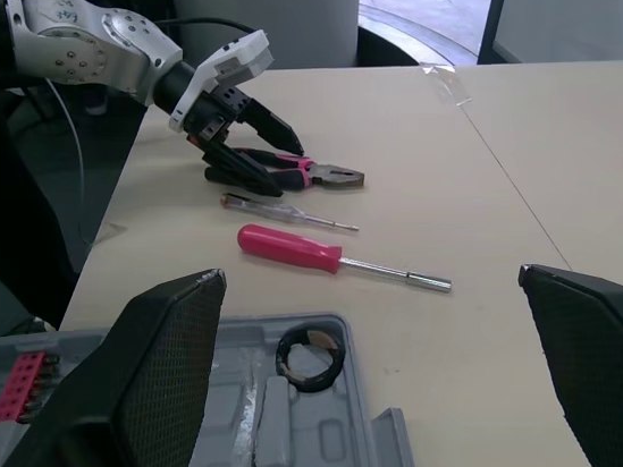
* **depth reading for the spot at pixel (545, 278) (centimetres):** 8.9
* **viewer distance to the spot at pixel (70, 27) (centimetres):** 35.2
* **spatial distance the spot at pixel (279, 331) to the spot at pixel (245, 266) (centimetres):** 9.6
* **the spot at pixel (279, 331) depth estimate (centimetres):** 31.1
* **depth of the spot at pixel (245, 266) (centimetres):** 39.1
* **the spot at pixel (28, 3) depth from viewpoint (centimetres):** 35.0
